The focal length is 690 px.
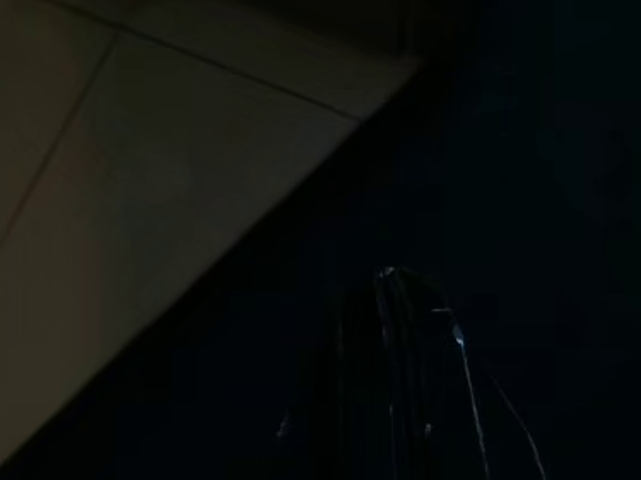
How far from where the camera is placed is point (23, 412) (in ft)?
2.360

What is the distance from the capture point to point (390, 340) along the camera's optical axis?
0.080m

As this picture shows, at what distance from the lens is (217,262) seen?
723 millimetres

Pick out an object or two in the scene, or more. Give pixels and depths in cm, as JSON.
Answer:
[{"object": "pale floor tiles", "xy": [45, 231], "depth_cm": 76.3}]

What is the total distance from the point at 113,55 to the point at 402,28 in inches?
14.04

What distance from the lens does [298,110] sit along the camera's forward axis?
29.37 inches

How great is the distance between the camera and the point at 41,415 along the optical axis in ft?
2.362

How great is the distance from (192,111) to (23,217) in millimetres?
223

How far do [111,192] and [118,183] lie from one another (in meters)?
0.012

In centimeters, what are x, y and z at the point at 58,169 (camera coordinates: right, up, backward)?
(-29.4, 8.0, -77.6)

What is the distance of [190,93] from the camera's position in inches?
30.47

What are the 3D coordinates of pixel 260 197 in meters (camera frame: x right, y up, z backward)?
(-0.062, 0.046, -0.734)

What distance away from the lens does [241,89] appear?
765mm

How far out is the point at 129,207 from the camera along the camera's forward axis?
29.86 inches

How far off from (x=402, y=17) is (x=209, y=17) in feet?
0.895
